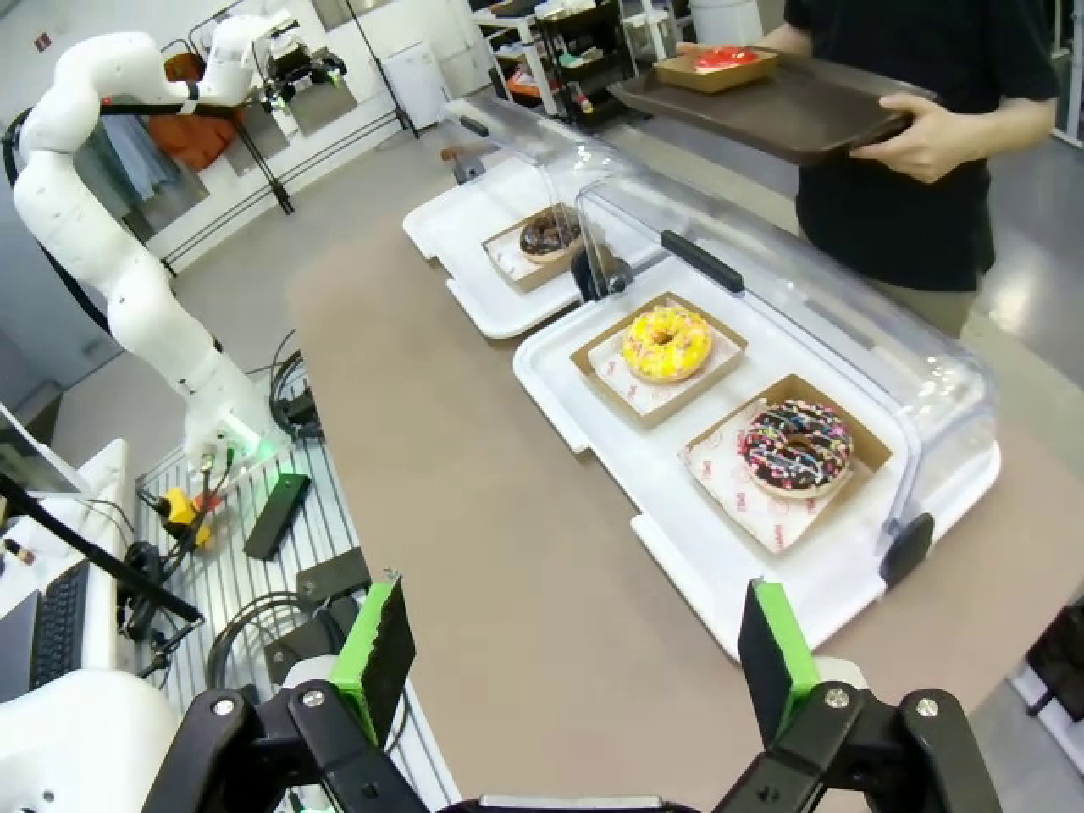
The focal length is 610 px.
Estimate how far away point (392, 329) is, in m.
0.859
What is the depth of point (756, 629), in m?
0.120
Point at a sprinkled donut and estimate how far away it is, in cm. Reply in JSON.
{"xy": [796, 449], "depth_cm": 48.5}
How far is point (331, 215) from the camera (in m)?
3.335
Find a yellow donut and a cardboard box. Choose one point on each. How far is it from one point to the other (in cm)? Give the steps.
Yellow donut: pixel (668, 339), depth ~ 63.7 cm
Cardboard box: pixel (708, 376), depth ~ 59.2 cm
Offset in the image plane ~ 5.3 cm
Depth offset = 63.7 - 59.2 = 4.5 cm
Total distance = sqrt(offset in the image plane**2 + depth offset**2) = sqrt(5.3**2 + 4.5**2) = 7.0 cm
